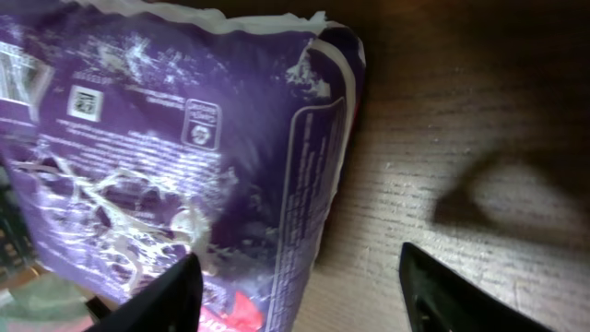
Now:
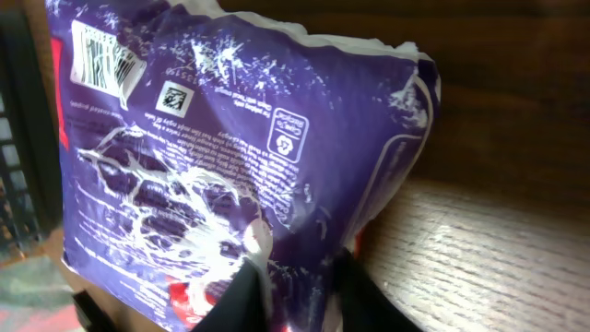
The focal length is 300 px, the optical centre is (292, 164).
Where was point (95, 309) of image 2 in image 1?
[106, 312]
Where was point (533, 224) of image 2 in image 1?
[393, 154]
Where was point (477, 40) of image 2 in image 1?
out of view
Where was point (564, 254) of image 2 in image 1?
[419, 176]
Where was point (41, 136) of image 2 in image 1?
hidden
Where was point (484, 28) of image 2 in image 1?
out of view
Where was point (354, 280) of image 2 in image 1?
on the gripper
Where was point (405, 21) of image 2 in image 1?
out of view
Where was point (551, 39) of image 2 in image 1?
out of view
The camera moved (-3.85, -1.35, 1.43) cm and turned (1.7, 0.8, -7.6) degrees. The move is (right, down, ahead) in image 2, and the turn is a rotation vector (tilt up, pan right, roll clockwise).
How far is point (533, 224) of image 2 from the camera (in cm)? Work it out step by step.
Same point in image 1: (393, 154)
Lens distortion: small
With the camera's turn undone = (393, 154) rotated by (-1.7, -0.8, 7.6) degrees = (388, 176)
Disparity in x = 388 − 533 = -145 px
Pixels from centre = 388 − 292 = 96 px
Depth = (focal length × move right − pixels from centre × move ahead) ÷ disparity = (300 × (-3.85) − 96 × 1.43) ÷ (-145) = (-1155 − 137.28) ÷ (-145) = -1292.28 ÷ (-145) = 8.9 cm
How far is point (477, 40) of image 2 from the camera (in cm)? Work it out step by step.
Same point in image 1: out of view, so can't triangulate
Depth ≈ 8.6 cm
